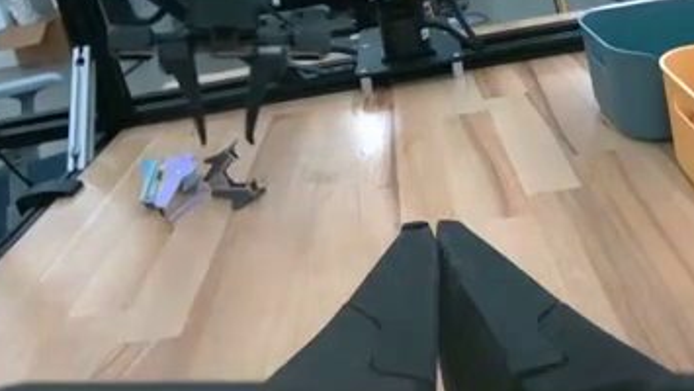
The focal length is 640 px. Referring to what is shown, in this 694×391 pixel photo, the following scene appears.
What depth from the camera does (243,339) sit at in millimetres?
386

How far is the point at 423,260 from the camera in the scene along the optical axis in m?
0.088

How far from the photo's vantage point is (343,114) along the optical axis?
682 millimetres

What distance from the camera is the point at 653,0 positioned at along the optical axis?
552 millimetres

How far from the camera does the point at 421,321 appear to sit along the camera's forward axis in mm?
71

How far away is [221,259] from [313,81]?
0.342 meters

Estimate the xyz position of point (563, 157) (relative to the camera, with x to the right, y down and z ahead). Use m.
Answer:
(0.173, -0.030, 0.499)

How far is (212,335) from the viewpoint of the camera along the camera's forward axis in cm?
39.6

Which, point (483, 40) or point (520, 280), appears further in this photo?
point (483, 40)

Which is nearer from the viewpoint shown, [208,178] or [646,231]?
[646,231]

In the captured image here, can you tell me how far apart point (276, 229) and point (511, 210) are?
6.95 inches

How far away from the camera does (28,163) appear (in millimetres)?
757

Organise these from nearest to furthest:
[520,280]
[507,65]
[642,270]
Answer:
[520,280] → [642,270] → [507,65]

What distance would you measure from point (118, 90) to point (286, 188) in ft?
1.098

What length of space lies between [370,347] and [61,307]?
0.445 metres

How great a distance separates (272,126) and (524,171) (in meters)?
0.305

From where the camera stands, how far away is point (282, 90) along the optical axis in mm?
760

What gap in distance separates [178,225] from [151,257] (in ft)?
0.147

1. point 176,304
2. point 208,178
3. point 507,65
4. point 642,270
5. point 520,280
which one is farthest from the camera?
point 507,65

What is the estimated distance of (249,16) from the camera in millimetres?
499

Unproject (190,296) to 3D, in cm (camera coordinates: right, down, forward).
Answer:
(-10.4, 6.6, 43.7)

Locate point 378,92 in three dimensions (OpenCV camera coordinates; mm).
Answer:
(36, -117, 717)

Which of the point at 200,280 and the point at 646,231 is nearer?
the point at 646,231
